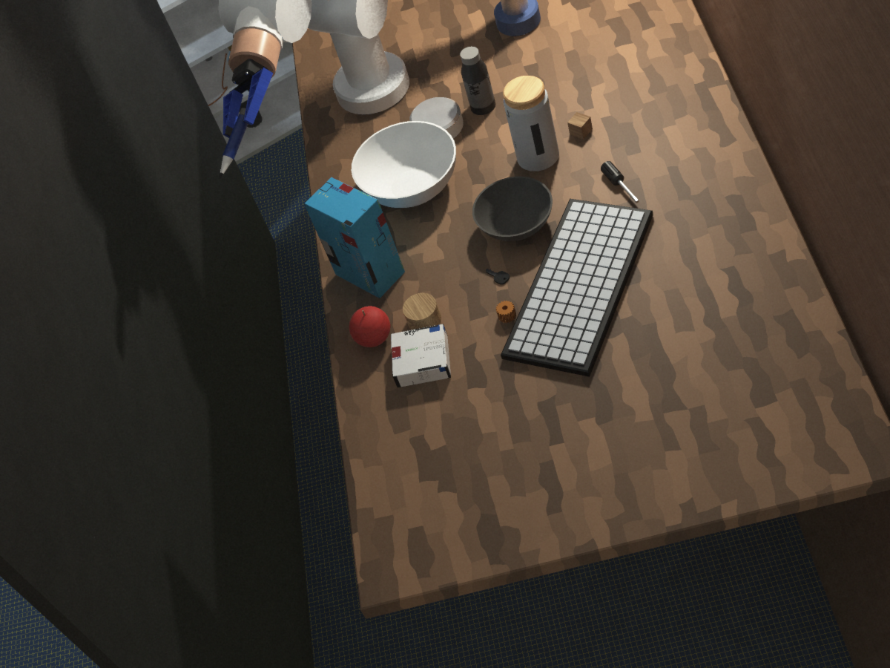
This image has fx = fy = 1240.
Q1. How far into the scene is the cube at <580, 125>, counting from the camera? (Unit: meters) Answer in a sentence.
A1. Its depth is about 1.96 metres.

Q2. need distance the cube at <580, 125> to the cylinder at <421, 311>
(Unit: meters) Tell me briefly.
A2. Roughly 0.42 metres in a straight line.

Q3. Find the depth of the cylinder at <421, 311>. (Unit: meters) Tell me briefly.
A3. Around 1.79 metres.

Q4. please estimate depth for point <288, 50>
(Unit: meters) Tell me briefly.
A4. Close to 3.48 metres.

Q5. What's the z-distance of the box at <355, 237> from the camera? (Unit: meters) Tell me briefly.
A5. Around 1.76 metres.

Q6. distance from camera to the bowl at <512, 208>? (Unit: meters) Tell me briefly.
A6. Roughly 1.91 metres.

